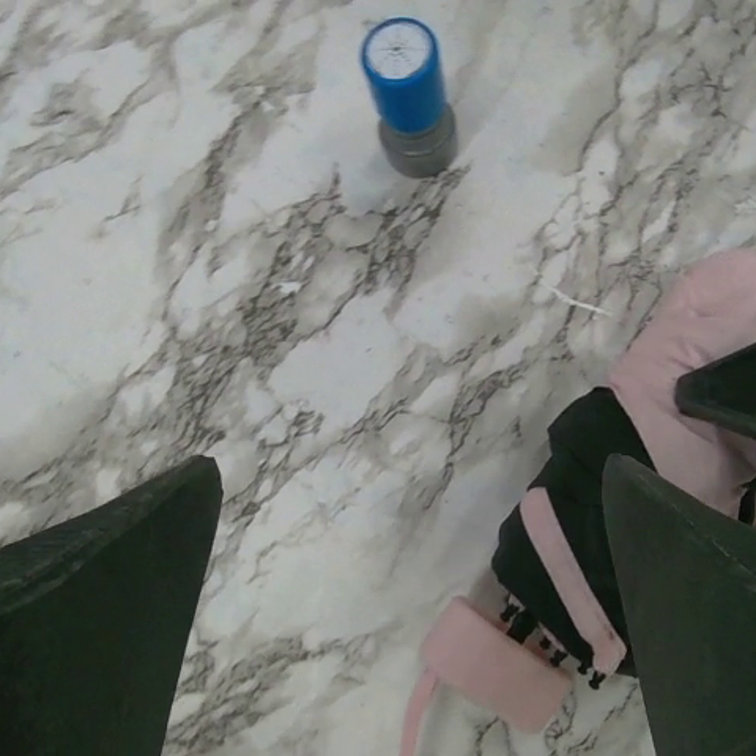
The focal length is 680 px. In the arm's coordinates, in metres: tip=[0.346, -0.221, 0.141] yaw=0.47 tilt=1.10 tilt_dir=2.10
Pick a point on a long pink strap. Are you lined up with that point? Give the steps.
Long pink strap: pixel (586, 613)
Spot straight below the gripper: (459, 503)
Offset right in the picture ≈ 0.042 m
Offset up in the picture ≈ -0.036 m
Picture right, in the arm's axes = (cos(yaw), sin(yaw)) = (cos(0.47), sin(0.47)) = (0.892, 0.453)
Picture up, in the arm's axes = (-sin(yaw), cos(yaw)) = (-0.453, 0.892)
Move = offset right × picture right + offset up × picture up = 0.042 × (0.892, 0.453) + (-0.036) × (-0.453, 0.892) = (0.054, -0.013) m
Target = tip + move = (0.346, -0.221) + (0.054, -0.013) = (0.400, -0.234) m
Distance to move = √(0.054² + (-0.013)²) = 0.056 m
Lined up (within 0.02 m)? 0.056 ≥ 0.02, so no
